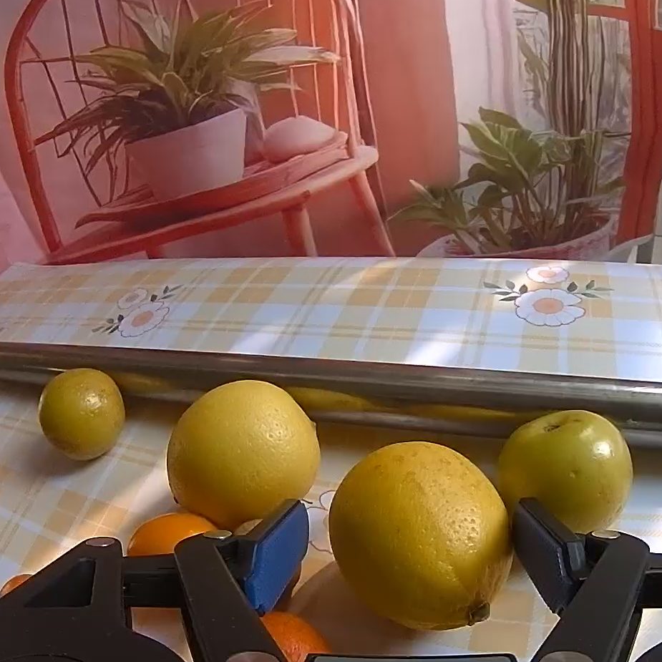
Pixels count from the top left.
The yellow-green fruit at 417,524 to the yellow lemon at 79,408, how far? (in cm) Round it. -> About 18cm
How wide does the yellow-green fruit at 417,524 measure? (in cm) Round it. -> About 5cm
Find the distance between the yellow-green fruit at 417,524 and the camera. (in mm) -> About 135mm
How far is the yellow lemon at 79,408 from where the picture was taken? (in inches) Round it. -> About 9in
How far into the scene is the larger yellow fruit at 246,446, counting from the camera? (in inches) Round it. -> About 7in
